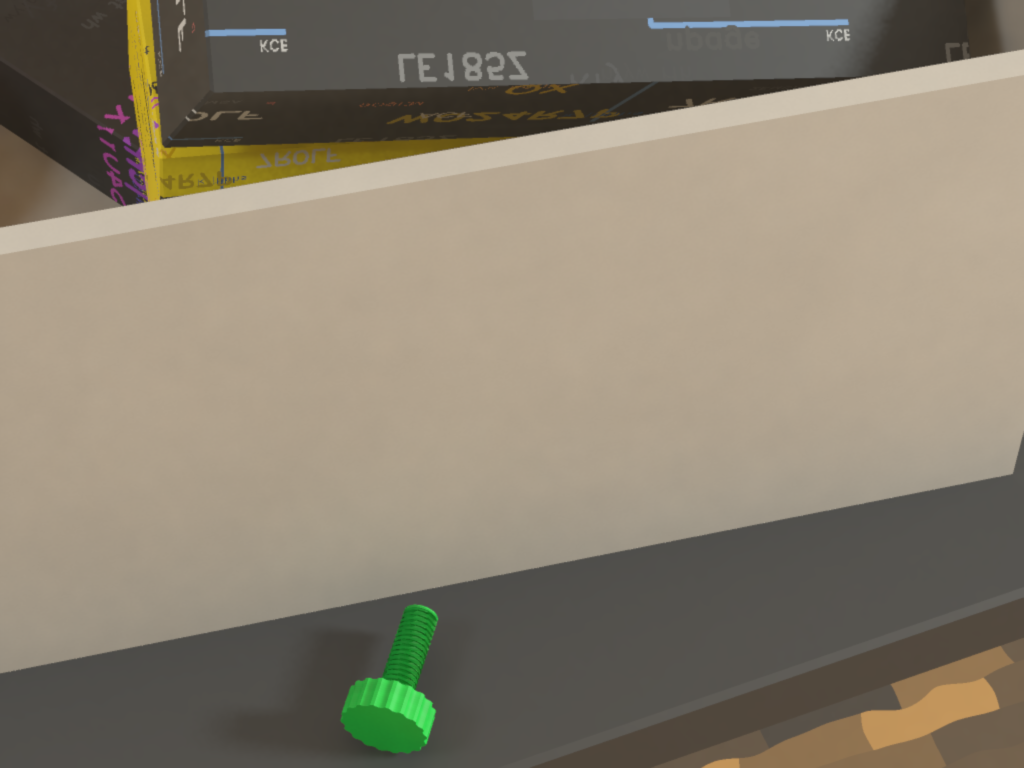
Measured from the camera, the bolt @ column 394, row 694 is 0.654 metres away.
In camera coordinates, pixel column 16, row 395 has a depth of 0.595 metres.
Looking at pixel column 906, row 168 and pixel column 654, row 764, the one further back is pixel column 654, row 764.
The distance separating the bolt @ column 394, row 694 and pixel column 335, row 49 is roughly 0.177 metres.
